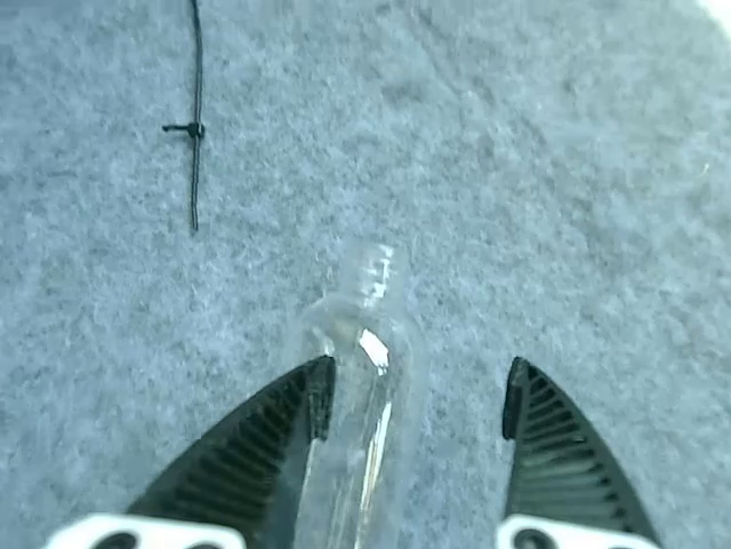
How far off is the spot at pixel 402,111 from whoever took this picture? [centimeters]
17.4 cm
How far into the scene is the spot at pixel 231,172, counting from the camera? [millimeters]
176 mm
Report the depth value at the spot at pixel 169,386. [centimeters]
16.8 cm
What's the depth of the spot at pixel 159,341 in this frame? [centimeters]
17.0 cm
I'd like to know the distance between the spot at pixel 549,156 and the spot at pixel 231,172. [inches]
4.2 in
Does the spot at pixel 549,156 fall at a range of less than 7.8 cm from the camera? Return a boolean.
false
